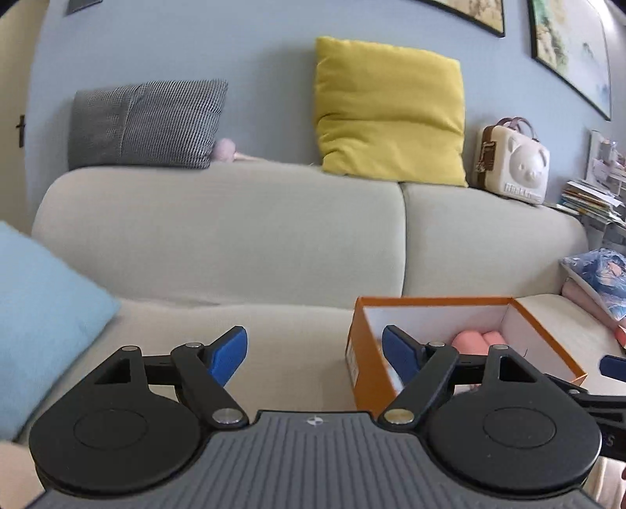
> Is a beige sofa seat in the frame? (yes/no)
yes
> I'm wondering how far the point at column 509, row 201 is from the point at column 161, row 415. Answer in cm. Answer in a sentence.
The point at column 161, row 415 and the point at column 509, row 201 sit about 83.5 centimeters from each other.
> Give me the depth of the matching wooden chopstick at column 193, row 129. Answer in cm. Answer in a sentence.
I'd need a view that shows the matching wooden chopstick, and this one doesn't.
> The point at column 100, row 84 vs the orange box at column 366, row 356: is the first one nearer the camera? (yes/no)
no
